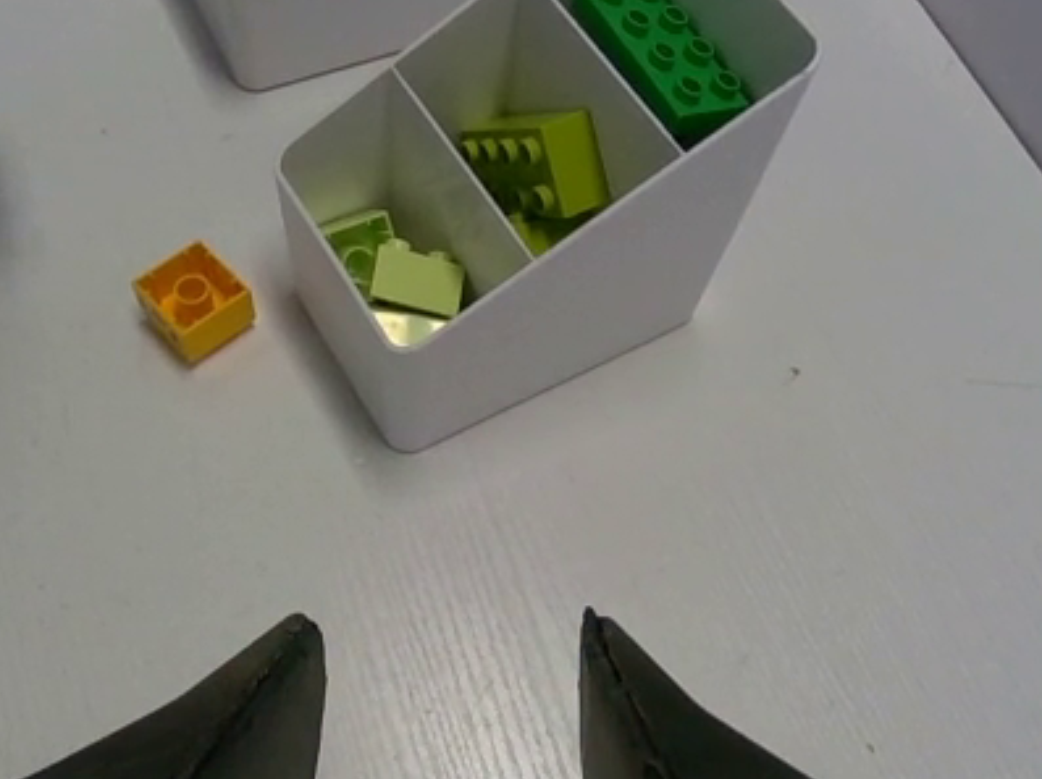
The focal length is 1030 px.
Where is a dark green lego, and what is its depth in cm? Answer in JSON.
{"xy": [646, 38], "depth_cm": 33.8}
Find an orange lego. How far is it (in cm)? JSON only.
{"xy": [192, 295], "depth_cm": 39.3}
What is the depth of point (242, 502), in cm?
37.4
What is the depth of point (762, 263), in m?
0.440
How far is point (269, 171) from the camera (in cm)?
43.6
